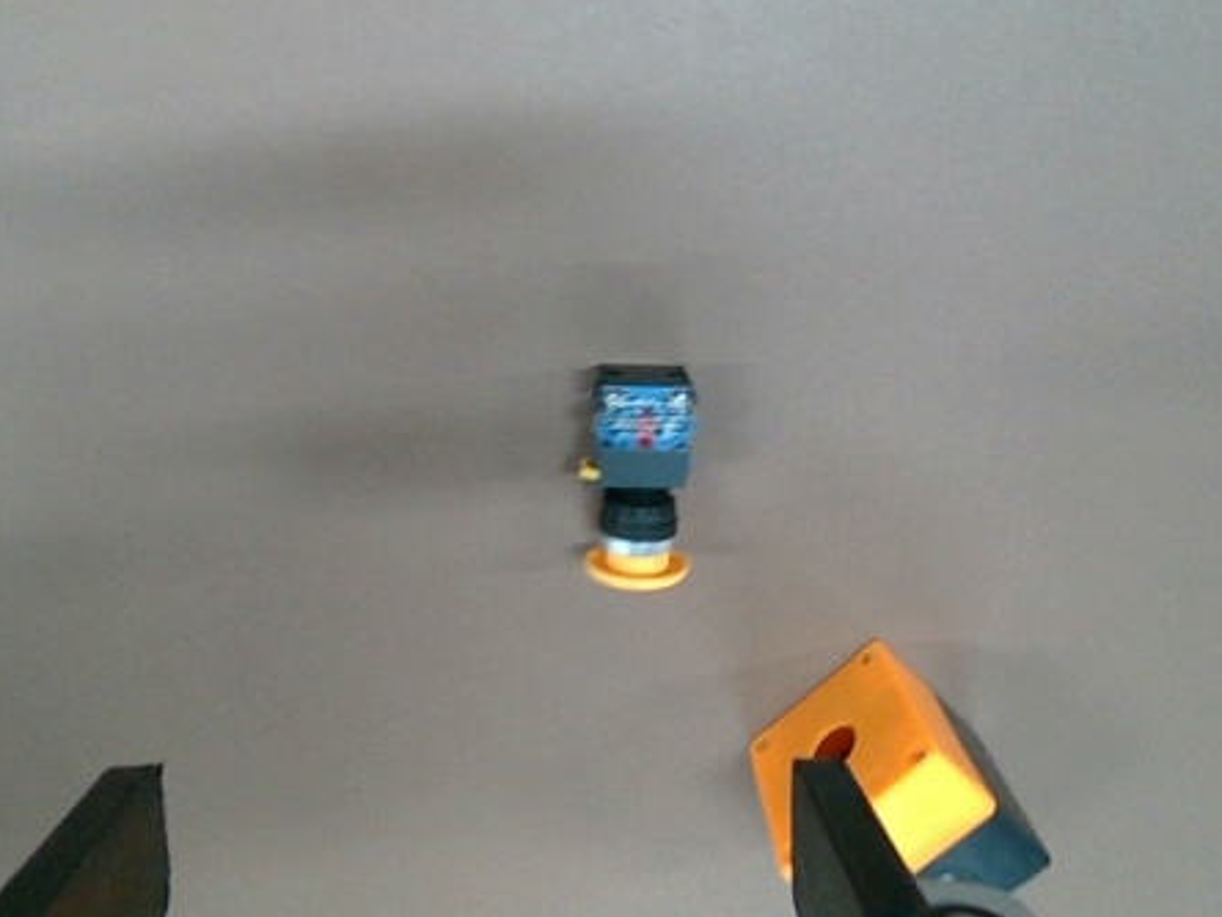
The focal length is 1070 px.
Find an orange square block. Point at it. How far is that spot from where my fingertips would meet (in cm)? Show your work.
Where the fingertips would meet: at (478, 780), depth ≈ 16.4 cm
Orange square block: at (868, 717), depth ≈ 39.8 cm
Forward = object depth − fingertip depth = 39.8 − 16.4 = 23.4 cm
Right of the fingertips ≈ 13.1 cm
Down from the fingertips ≈ 6.2 cm
Total distance = √(forward² + right² + down²) = √(23.4² + 13.1² + 6.2²) = 27.5 cm
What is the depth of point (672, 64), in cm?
36.3
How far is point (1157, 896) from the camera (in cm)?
46.1
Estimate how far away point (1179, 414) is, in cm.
39.5
